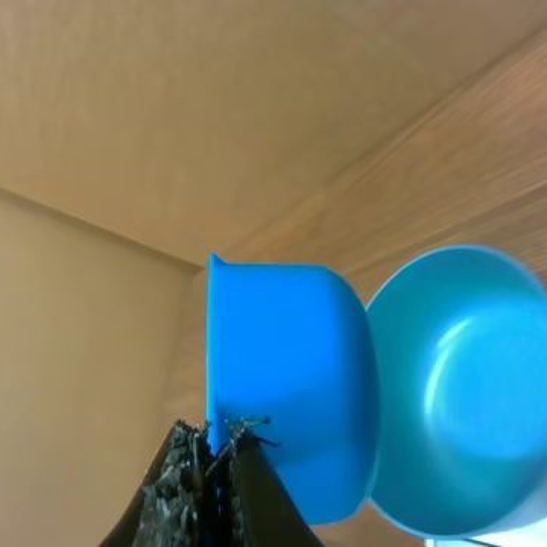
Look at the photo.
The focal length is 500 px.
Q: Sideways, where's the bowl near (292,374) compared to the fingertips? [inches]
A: 0.5 in to the right
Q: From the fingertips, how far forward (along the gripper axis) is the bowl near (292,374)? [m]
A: Around 0.012 m
